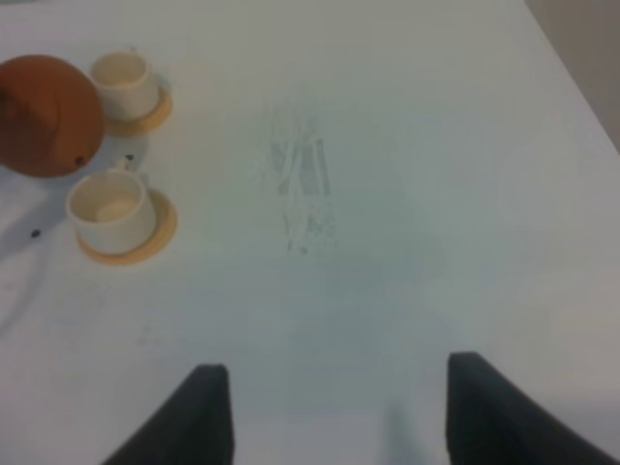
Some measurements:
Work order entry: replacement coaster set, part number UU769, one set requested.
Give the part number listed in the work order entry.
UU769
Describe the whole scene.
A mostly empty, pale tabletop is seen from above, with faint marks near its middle. At the left are two white cups on round tan coasters, next to a rounded reddish-brown object that is cut off by the edge of the photo. Two blurry dark gripper fingers reach in from the bottom.
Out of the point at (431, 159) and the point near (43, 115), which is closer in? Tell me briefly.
The point near (43, 115), I think.
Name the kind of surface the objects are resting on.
A pale, smooth tabletop
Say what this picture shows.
Two white cups on round tan coasters and a rounded brown object sit at the left of a pale tabletop, with dark gripper fingers at the bottom edge.
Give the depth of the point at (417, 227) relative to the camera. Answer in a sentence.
Its depth is about 0.454 metres.
